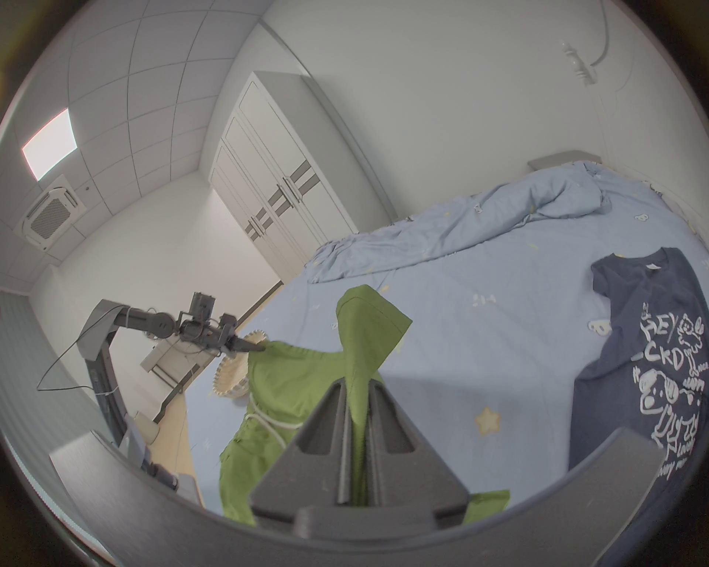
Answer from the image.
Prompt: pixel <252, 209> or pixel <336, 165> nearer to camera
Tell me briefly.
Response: The closer one is pixel <336, 165>.

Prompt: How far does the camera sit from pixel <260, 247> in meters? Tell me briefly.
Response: Somewhere near 2.21 m.

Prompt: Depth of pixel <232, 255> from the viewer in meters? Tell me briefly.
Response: The camera is 3.04 m from pixel <232, 255>.

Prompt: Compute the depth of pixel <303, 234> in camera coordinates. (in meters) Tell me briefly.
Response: 1.68 m or so.

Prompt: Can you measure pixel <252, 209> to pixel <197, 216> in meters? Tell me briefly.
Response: The distance is about 1.89 m.

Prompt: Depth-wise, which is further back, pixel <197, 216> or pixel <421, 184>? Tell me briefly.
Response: It would be pixel <197, 216>.

